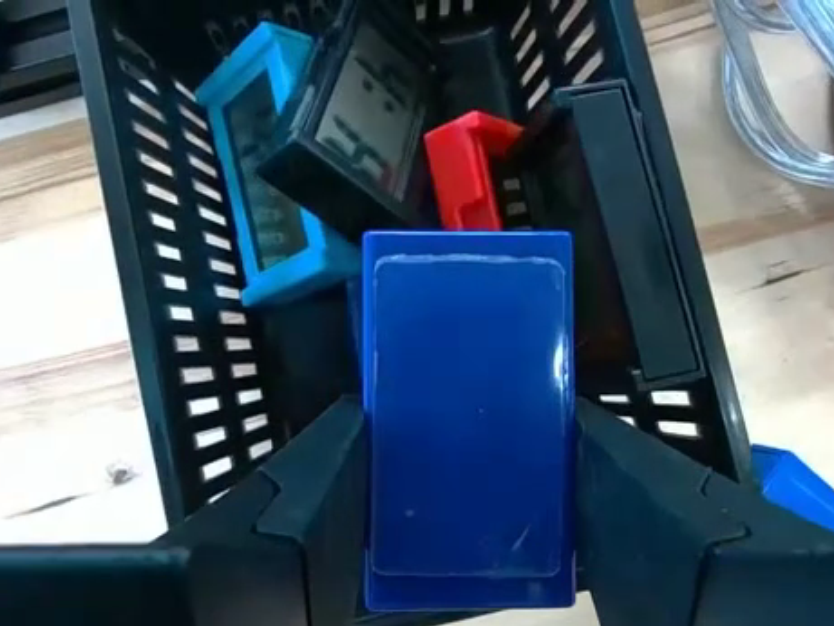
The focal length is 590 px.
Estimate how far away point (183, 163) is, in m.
0.141
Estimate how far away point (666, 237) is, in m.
0.113
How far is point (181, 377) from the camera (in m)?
0.119
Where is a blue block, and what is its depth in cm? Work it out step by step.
Pixel: (469, 426)
Endpoints: (468, 231), (471, 608)
Size in pixels = sqrt((471 - 468)^2 + (608 - 231)^2) = 377 px
True size: about 5.7 cm
Distance from the camera = focal length * true size / size in pixels = 590 * 5.7 / 377 = 8.9 cm
